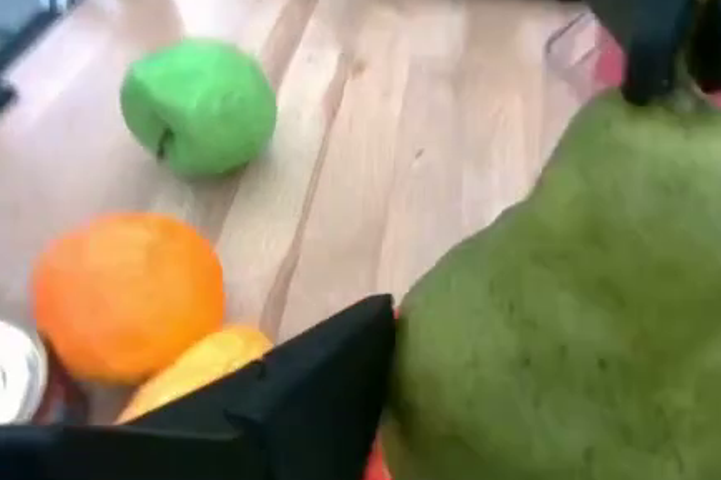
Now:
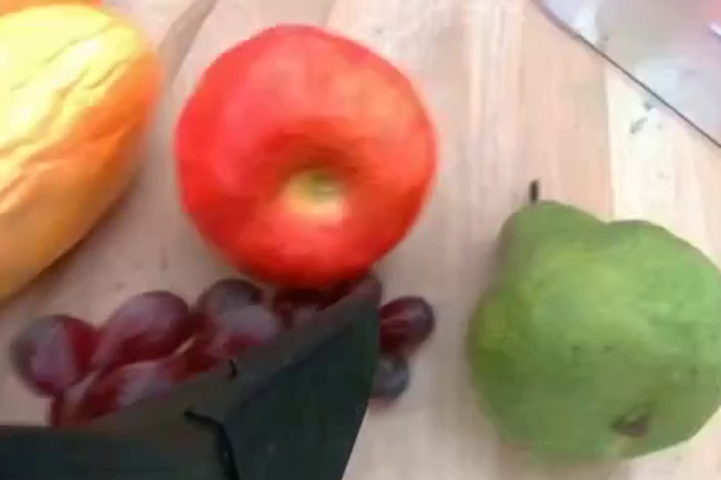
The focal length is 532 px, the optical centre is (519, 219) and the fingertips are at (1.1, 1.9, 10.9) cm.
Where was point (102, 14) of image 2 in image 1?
[237, 336]
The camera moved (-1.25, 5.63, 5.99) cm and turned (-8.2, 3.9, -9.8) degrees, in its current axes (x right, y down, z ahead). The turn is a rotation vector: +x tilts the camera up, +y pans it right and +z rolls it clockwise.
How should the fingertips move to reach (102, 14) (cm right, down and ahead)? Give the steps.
Same point in image 1: (237, 336)
Lens distortion: small
Corrected for the turn = (237, 336) rotated by (8.2, -3.9, 9.8) degrees = (184, 208)
Disparity in y = 208 − 14 = 194 px
Pixels from centre = 208 − 219 = -11 px
Depth = (focal length × move down − pixels from centre × move ahead) ÷ disparity = (532 × 5.63 − (-11) × 5.99) ÷ 194 = (2995.16 − (-65.89)) ÷ 194 = 3061.05 ÷ 194 = 15.8 cm
Right of the camera ≈ -12.6 cm
Down from the camera ≈ -6.2 cm
Offset = (right, down, depth) − fingertips = (-12.6, -6.2, 15.8) − (1.1, 1.9, 10.9) = (-13.7, -8.1, 4.9) cm
Is that point where the fingertips would close? no
